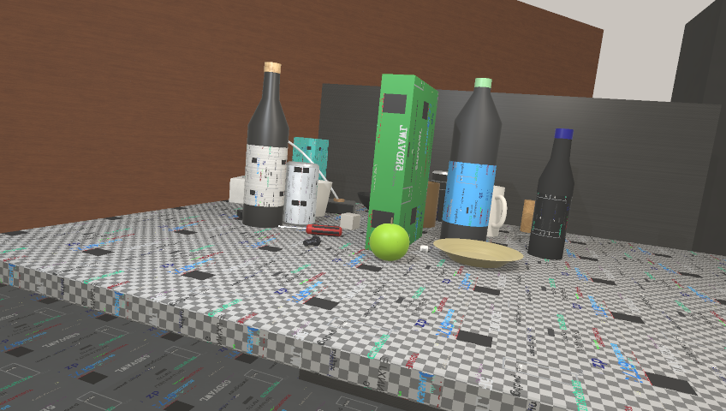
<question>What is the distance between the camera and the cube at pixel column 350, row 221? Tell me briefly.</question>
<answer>Its depth is about 87.7 cm.</answer>
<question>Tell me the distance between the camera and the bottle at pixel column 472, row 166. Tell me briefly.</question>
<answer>Roughly 80.4 cm.</answer>
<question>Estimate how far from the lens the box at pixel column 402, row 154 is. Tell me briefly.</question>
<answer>I'd say 69.1 cm.</answer>
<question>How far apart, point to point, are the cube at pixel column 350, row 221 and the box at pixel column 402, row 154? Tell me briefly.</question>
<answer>Estimated: 23.3 cm.</answer>
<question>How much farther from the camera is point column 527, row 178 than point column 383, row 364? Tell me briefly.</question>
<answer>Roughly 98.1 cm.</answer>
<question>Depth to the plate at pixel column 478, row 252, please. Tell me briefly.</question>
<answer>Approximately 77.0 cm.</answer>
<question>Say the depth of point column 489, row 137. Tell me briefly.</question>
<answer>I'd estimate 79.8 cm.</answer>
